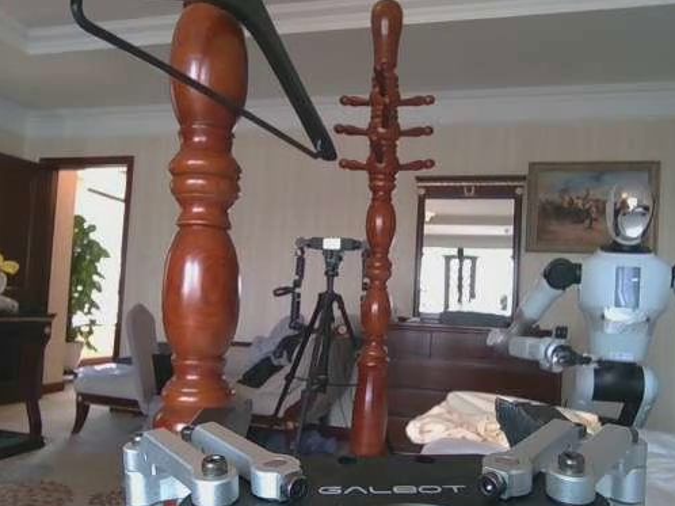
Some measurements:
The camera is separated from the spot at pixel column 75, row 364 by 17.1 ft.
Comparing how far the spot at pixel column 472, row 265 and the tripod at column 324, row 320 are from the camera, the nearer is the tripod at column 324, row 320.
The camera's distance to the spot at pixel column 621, row 259 comes out to 5.9 ft.
In this image, the depth of the spot at pixel column 536, row 153 is roughly 12.0 ft.
distance from the spot at pixel column 536, row 153 to the tripod at column 324, row 320 is roughly 7.1 ft
In camera coordinates, the spot at pixel column 572, row 225 has a depth of 11.5 ft.
Of the spot at pixel column 460, row 421 and the spot at pixel column 45, row 254, the one nearer the lens is the spot at pixel column 460, row 421.
